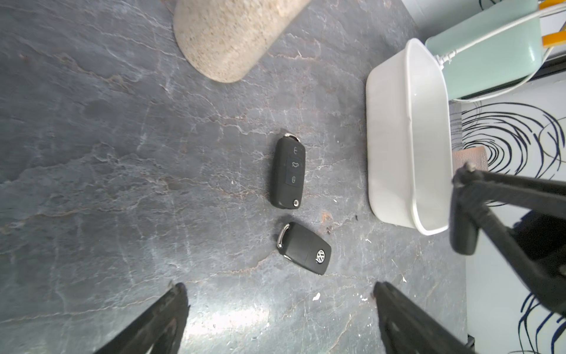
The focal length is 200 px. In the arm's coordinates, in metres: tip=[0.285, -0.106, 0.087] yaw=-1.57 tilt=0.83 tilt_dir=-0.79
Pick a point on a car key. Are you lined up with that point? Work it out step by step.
Car key: at (301, 246)
Going straight down, the gripper lands at: (219, 253)
Gap right in the picture ≈ 0.073 m
Gap up in the picture ≈ -0.003 m
Picture right, in the arm's axes = (cos(yaw), sin(yaw)) = (cos(-1.57), sin(-1.57)) = (0.001, -1.000)
Picture up, in the arm's axes = (-sin(yaw), cos(yaw)) = (1.000, 0.001)
Move = gap right * picture right + gap up * picture up = 0.073 * (0.001, -1.000) + (-0.003) * (1.000, 0.001) = (-0.003, -0.073) m
Target = tip + move = (0.285, -0.106) + (-0.003, -0.073) = (0.282, -0.179) m
Distance to move = sqrt((-0.003)^2 + (-0.073)^2) = 0.073 m
Lined up (within 0.02 m)? 0.073 >= 0.02, so no
